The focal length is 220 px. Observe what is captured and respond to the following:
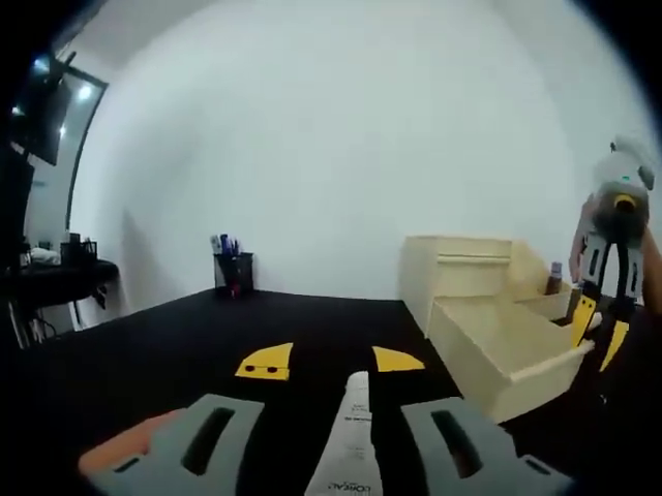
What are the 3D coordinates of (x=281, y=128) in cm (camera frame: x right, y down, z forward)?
(-14.0, -31.2, 49.8)

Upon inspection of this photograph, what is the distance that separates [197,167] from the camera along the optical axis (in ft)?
1.757

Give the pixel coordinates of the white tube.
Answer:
(350, 446)

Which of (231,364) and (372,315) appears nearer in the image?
(231,364)

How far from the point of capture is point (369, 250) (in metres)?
0.490

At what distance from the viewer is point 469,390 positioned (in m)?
0.134

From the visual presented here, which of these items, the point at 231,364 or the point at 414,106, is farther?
the point at 414,106

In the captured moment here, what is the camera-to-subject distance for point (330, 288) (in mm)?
507

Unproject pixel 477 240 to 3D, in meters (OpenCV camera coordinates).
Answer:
(0.198, -0.012, 0.261)

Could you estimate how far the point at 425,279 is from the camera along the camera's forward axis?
30.9cm

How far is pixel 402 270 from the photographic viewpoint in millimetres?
476

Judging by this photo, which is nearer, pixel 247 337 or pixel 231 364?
pixel 231 364

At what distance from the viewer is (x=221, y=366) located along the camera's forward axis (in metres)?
0.184

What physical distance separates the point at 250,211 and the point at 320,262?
0.718 ft

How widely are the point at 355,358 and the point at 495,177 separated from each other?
0.544 m

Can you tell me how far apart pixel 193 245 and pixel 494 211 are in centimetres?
83.1

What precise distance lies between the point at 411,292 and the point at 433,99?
1.639 ft

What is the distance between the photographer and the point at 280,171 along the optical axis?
19.83 inches
